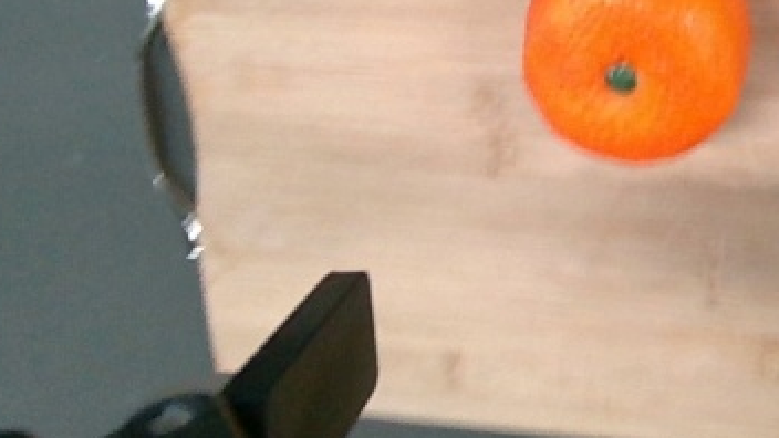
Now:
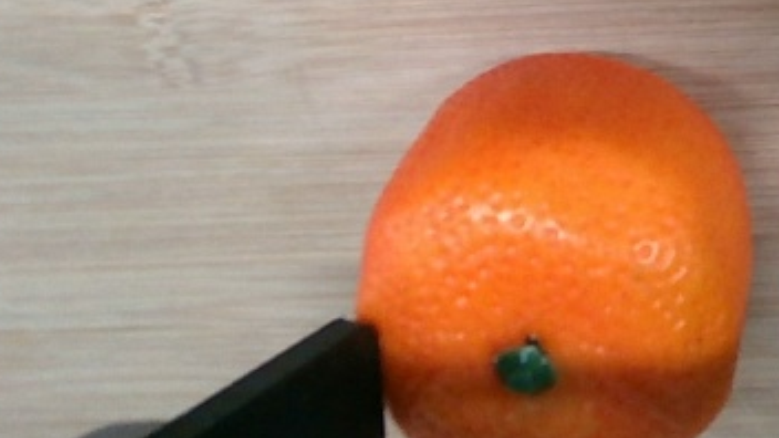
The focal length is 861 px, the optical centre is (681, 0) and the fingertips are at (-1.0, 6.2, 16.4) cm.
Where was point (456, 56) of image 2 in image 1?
out of view
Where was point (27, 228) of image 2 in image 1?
out of view
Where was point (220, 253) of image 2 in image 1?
[422, 24]
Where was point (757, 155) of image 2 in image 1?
out of view
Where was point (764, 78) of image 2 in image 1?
out of view
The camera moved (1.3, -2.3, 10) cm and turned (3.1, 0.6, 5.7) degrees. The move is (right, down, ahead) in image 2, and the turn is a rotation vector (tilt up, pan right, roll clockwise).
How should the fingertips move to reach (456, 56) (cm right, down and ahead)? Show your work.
Match in image 1: out of view, so can't triangulate
Depth ≈ 17.3 cm
Right of the camera = (x − centre x) × depth / focal length = (456 − 681) × 17.3 / 861 = -4.5 cm
Down from the camera = (y − centre y) × depth / focal length = (56 − 0) × 17.3 / 861 = 1.1 cm
Offset = (right, down, depth) − fingertips = (-4.5, 1.1, 17.3) − (-1.0, 6.2, 16.4) = (-3.5, -5.1, 0.9) cm
Is that point where the fingertips would close? no
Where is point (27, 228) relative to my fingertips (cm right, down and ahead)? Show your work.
Match in image 1: out of view, so can't triangulate
Depth ≈ 18.7 cm
Right of the camera ≈ -14.4 cm
Down from the camera ≈ 5.0 cm
Offset = (right, down, depth) − fingertips = (-14.4, 5.0, 18.7) − (-1.0, 6.2, 16.4) = (-13.4, -1.2, 2.3) cm
Is that point where the fingertips would close? no
